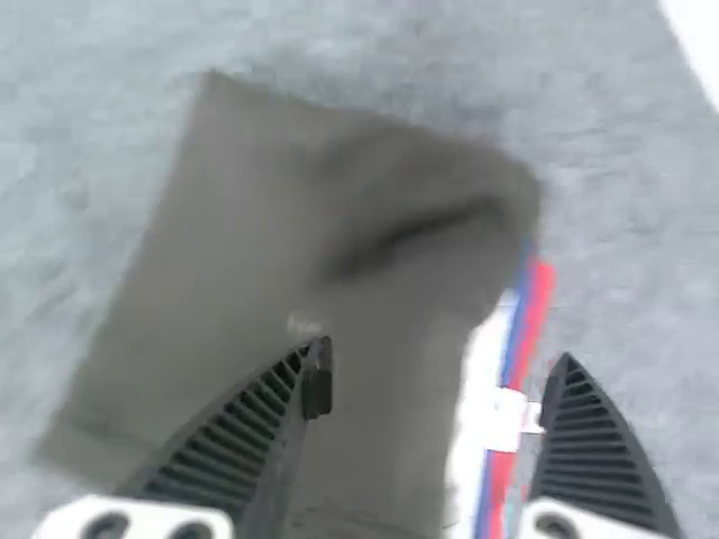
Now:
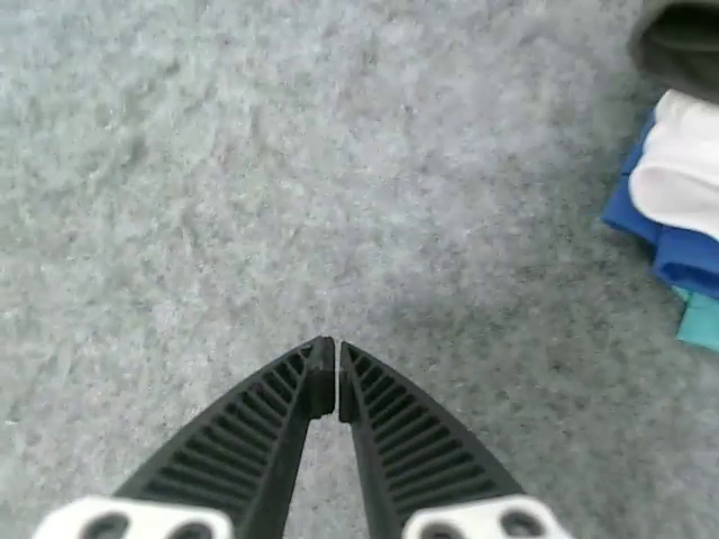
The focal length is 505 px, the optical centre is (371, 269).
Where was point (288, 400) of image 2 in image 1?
on the gripper
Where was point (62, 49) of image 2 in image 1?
out of view
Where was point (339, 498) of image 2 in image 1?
out of view
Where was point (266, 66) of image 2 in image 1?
out of view
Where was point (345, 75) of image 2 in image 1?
out of view
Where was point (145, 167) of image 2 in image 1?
out of view
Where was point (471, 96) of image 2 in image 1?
[42, 386]
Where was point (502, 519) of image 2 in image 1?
on the gripper
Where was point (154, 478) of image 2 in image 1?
on the gripper
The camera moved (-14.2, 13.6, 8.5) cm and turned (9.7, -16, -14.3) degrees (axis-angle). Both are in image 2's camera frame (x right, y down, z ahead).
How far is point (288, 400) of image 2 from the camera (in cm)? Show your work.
Same point in image 1: it moves with the camera, so can't triangulate
Estimated depth ≈ 11.0 cm
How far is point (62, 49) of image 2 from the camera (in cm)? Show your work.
Same point in image 1: out of view, so can't triangulate
Estimated depth ≈ 21.0 cm
